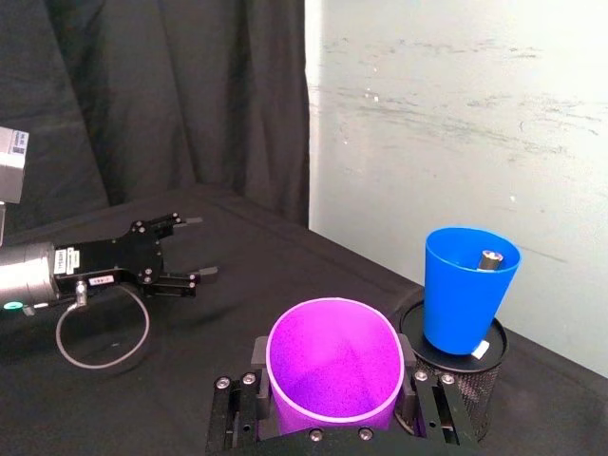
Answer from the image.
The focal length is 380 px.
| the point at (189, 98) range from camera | 0.807 m. |
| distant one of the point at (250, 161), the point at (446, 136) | The point at (250, 161). |
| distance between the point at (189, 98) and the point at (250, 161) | 0.218 m. |
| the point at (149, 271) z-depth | 0.374 m. |
